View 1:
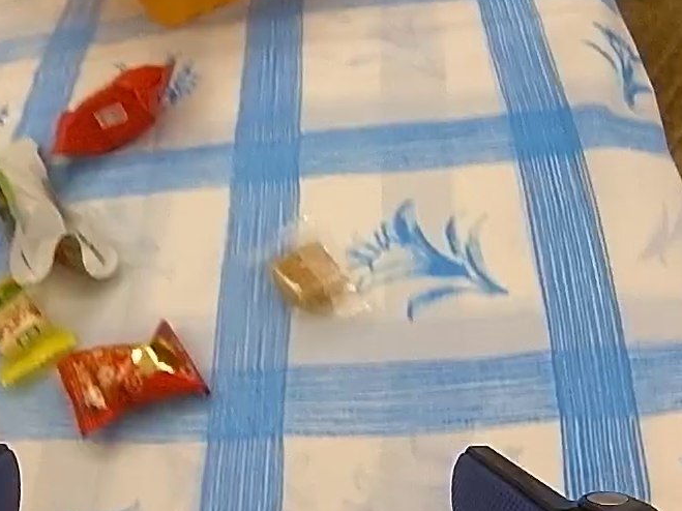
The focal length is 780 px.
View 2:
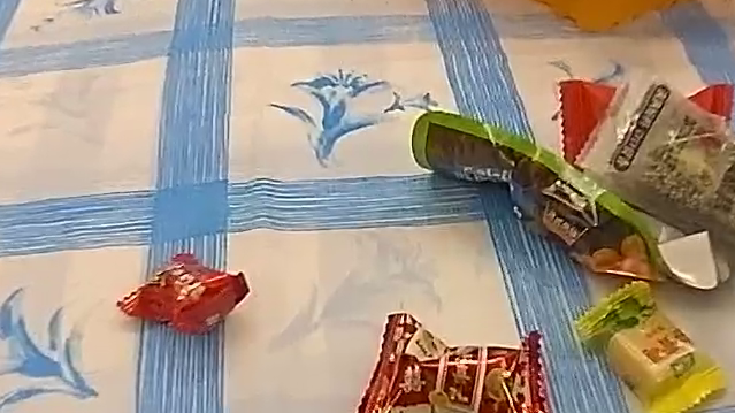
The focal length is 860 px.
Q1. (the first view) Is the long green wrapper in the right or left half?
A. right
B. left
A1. B. left

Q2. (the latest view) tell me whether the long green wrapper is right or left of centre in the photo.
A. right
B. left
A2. A. right

